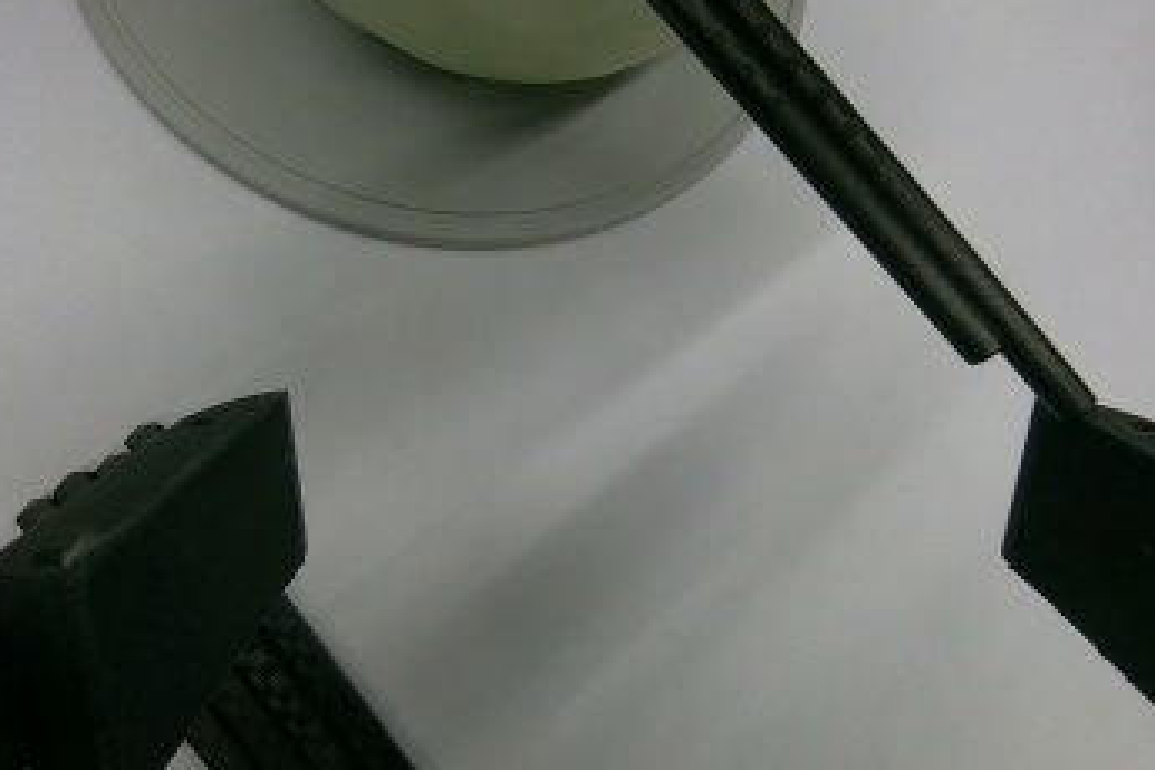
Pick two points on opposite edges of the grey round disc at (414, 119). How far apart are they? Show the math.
Actual size: about 11.7 cm
Opposite edges: (108, 56), (698, 178)
Size in the image = sqrt((698 - 108)^2 + (178 - 56)^2) = 602 px
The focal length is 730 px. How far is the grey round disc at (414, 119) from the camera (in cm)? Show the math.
Depth = focal length * actual size / size in the image = 730 * 11.7 / 602 = 14.2 cm
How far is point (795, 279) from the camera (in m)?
0.158
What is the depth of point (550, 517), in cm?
13.8
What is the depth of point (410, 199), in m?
0.141
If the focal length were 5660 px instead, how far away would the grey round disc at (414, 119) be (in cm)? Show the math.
Depth = focal length * actual size / size in the image = 5660 * 11.7 / 602 = 110.0 cm
